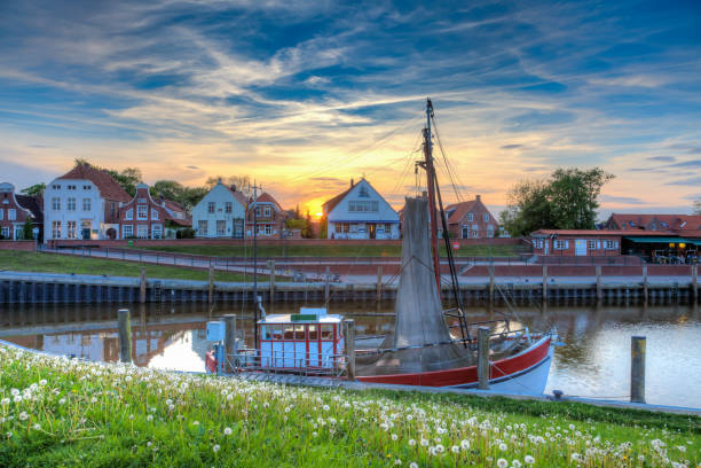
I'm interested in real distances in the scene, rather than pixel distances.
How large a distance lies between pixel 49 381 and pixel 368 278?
40.9m

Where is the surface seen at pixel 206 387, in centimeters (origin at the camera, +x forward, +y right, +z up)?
(656, -225, -239)

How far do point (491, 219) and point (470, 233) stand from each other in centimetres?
592

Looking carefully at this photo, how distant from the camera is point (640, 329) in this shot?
28.1 meters

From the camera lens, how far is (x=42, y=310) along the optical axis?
32594 mm

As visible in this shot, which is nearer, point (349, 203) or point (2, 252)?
point (2, 252)

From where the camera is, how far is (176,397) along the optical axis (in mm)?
5578

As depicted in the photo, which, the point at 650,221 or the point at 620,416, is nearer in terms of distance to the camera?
the point at 620,416

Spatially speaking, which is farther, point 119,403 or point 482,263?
point 482,263

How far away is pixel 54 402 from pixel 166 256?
47957mm

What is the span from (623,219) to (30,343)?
89.2 m

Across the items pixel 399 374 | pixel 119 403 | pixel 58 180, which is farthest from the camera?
pixel 58 180

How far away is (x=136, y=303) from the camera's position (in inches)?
1387

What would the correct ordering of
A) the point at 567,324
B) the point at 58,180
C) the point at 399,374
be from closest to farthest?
the point at 399,374 < the point at 567,324 < the point at 58,180

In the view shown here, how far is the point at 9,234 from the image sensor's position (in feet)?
204

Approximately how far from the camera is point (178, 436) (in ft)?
13.9

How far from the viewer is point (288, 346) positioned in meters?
15.0

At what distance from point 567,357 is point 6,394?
22.9 metres

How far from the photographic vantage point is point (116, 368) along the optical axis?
7.12m

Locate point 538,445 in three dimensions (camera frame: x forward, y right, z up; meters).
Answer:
(4.93, 2.21, -2.48)

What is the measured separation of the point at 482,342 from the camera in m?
13.4

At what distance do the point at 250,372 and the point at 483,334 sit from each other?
7687mm

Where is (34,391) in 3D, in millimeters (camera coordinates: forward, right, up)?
(4957, -3724, -1859)
